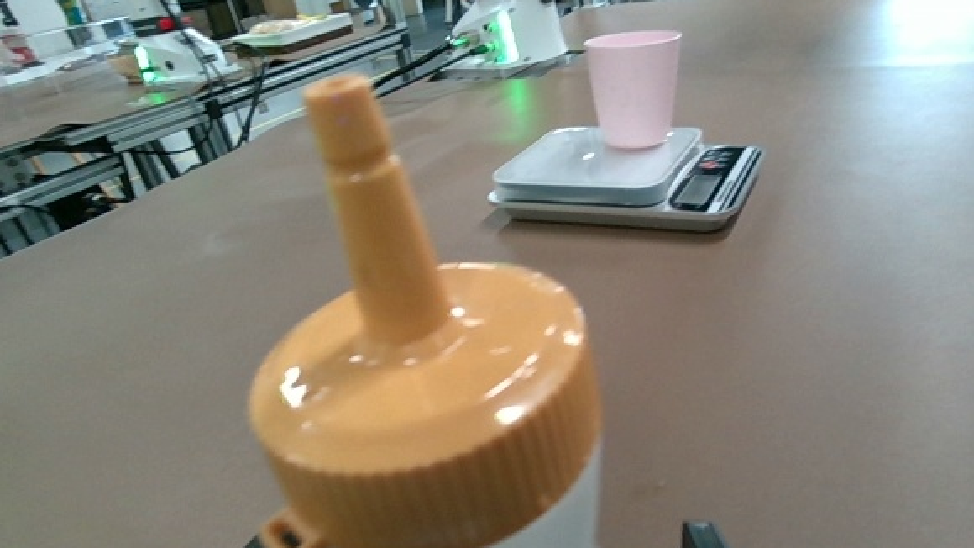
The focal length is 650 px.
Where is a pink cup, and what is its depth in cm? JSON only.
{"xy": [632, 64], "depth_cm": 49.2}
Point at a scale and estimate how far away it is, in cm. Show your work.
Pixel: (680, 185)
Opposite edges: (501, 166), (752, 184)
Span in the image = √((752 − 501)² + (184 − 166)²) = 252 px
Real span ≈ 20.3 cm
Depth = focal length × real span / span in the image = 650 × 20.3 / 252 = 52.4 cm
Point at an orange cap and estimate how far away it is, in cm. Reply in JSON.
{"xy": [427, 412], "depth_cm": 8.4}
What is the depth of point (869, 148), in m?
0.574
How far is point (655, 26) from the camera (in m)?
1.298
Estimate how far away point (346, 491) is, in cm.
8.3
